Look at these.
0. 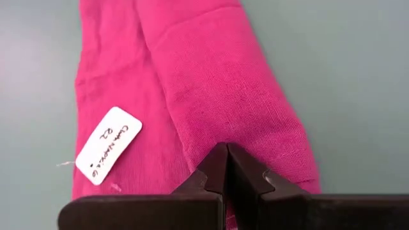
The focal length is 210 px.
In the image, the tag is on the left.
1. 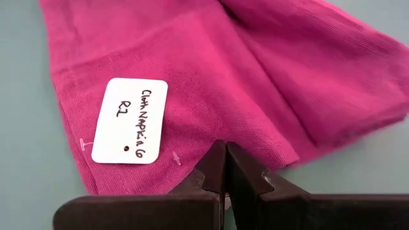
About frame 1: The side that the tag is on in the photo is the left.
